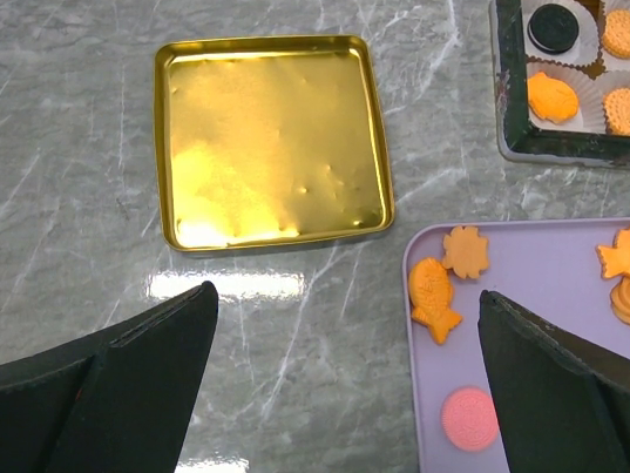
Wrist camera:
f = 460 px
Prompt: Which half of a mirrored copy of this photo contains the orange fish-shaped cookie at [429, 286], left or right?
A: left
B: right
Response: A

Prompt: Which piece, right or left, would the orange fish-shaped cookie at [429, 286] land in if the picture were sliced top to bottom at a point between the black cookie at [551, 26] and the orange fish-shaped cookie at [429, 286]?
A: right
B: left
Response: B

